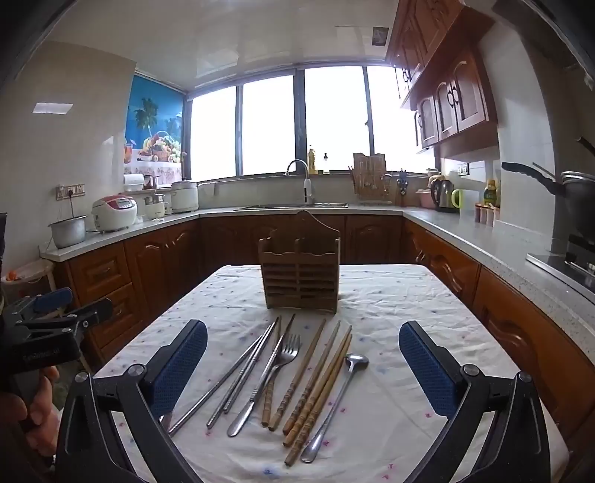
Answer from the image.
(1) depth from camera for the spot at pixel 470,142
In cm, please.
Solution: 96.1 cm
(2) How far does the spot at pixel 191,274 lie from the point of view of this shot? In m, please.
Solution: 1.527 m
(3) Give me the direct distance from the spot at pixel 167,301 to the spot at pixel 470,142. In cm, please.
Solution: 212.2 cm
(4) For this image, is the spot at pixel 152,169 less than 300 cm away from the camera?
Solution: yes
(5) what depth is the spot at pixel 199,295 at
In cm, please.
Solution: 50.1 cm
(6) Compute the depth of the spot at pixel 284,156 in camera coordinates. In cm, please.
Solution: 207.3 cm
